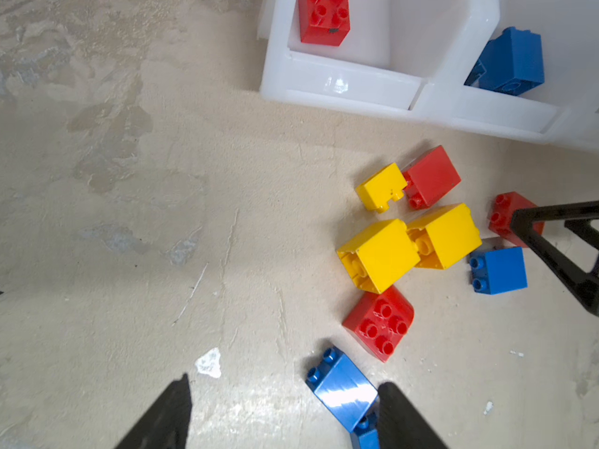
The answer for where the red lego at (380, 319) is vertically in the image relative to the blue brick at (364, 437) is up.
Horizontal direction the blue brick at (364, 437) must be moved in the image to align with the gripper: left.
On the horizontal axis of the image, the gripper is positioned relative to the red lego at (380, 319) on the left.
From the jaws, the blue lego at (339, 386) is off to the right as seen in the photo.
